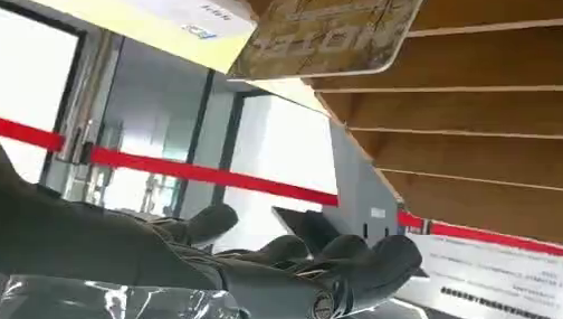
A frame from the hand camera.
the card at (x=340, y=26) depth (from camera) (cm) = 10.8
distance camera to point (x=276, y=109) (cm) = 364.0
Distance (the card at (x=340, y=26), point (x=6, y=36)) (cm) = 361.2
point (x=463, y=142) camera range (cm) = 18.2
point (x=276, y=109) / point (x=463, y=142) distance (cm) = 347.9
